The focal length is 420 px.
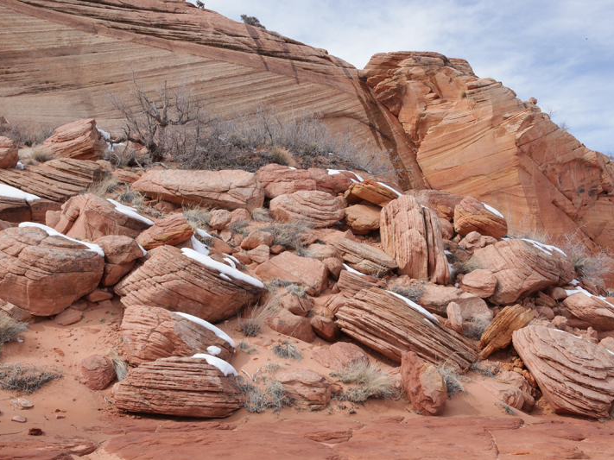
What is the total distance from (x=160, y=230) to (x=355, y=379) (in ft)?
11.7

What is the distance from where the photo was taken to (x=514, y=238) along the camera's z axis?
336 inches

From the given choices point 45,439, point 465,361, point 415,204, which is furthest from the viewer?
point 415,204

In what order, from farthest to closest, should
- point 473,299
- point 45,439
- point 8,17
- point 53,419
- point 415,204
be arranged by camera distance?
1. point 8,17
2. point 415,204
3. point 473,299
4. point 53,419
5. point 45,439

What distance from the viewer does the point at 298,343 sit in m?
5.57

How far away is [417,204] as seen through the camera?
791cm

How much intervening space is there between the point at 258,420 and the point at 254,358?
1.08m

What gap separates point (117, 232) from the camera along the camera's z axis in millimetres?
6408

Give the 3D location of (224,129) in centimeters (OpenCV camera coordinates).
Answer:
(-238, -289, 1221)

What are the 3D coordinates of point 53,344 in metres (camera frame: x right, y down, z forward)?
(-2.88, 1.31, 4.85)

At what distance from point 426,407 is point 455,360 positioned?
1176 millimetres

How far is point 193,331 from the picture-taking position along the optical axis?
15.5 ft

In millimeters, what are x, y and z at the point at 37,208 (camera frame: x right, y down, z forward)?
(-4536, -363, 7174)

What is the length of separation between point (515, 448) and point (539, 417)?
99.5 inches

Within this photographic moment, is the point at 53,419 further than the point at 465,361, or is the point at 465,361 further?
the point at 465,361

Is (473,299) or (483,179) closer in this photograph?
(473,299)

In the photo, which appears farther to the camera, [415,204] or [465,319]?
[415,204]

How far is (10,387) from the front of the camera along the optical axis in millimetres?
3968

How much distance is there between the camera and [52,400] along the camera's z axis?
12.9 feet

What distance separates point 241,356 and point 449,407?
2.50m

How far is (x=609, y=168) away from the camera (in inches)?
667

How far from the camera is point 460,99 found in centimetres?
1763

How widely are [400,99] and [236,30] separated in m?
7.75
